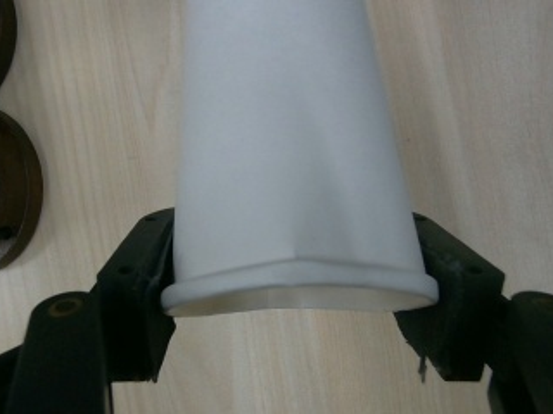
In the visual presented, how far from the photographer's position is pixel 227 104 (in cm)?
6.8

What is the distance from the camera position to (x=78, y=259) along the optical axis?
211 mm

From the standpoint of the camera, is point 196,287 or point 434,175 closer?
point 196,287

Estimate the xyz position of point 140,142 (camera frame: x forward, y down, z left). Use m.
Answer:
(0.204, -0.036, 0.076)

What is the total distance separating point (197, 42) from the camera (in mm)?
76

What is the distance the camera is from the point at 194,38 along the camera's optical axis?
7.7cm

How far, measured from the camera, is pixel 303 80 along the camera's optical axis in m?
0.067

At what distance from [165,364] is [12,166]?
0.143 meters

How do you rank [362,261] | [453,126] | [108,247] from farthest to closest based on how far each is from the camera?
[108,247] > [453,126] > [362,261]

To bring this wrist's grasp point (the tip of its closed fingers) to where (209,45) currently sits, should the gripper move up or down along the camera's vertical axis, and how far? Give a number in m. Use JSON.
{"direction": "up", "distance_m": 0.039}

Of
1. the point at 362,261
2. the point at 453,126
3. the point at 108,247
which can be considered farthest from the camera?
the point at 108,247

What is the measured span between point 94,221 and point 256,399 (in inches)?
5.21

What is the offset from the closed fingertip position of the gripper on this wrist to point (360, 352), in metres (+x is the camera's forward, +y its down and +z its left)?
(0.071, 0.063, -0.039)

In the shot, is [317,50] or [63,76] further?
[63,76]

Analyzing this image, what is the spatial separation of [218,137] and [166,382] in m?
0.180

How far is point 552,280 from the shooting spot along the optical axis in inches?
6.77

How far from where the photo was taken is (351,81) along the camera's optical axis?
70 mm

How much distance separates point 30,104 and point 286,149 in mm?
221

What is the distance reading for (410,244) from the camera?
0.224ft

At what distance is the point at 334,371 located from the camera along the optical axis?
0.612 feet

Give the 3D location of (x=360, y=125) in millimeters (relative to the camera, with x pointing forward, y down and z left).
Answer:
(68, -15, -15)

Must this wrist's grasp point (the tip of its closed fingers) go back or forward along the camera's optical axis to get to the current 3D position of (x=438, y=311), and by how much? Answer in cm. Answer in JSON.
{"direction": "back", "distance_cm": 3.9}

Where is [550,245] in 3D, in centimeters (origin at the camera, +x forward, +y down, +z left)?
(17.2, 1.7, -12.0)

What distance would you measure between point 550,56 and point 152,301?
0.195 meters

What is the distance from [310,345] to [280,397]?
0.032 meters

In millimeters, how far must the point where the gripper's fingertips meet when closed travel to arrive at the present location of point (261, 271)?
56
